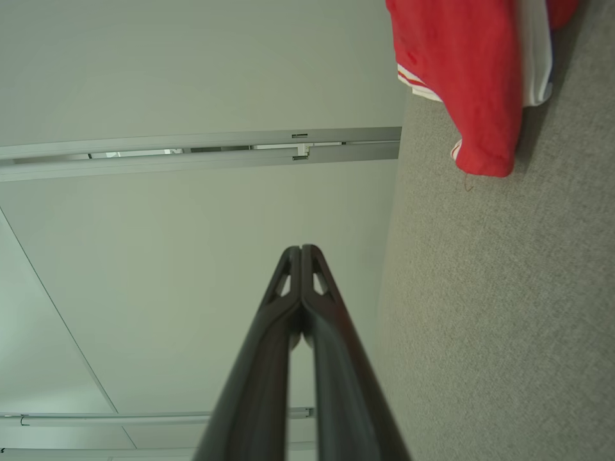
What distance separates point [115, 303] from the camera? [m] 0.576 m from the camera.
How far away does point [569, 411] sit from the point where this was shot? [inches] It's 6.0 in away.
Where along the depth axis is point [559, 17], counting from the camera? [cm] The depth is 14.4 cm.
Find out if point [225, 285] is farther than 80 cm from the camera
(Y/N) N
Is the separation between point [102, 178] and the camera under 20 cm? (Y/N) N
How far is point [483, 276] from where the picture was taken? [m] Roughly 0.214 m.
